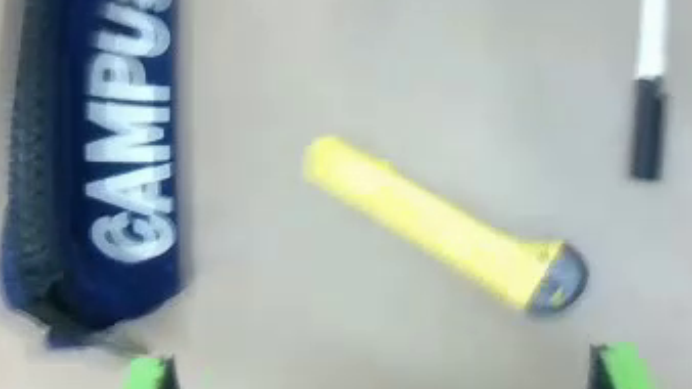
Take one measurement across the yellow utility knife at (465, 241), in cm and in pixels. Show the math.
Real size ≈ 14.8 cm
Edges: (304, 167), (579, 293)
Size in the image = √((579 - 304)² + (293 - 167)²) = 302 px
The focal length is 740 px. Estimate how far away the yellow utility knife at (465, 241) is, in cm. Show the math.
Distance = focal length · real size / size in the image = 740 · 14.8 / 302 = 36.3 cm
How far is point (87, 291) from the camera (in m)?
0.310
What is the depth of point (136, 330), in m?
0.378
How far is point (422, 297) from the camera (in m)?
0.353
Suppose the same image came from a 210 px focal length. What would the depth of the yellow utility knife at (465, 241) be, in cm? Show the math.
Distance = focal length · real size / size in the image = 210 · 14.8 / 302 = 10.3 cm
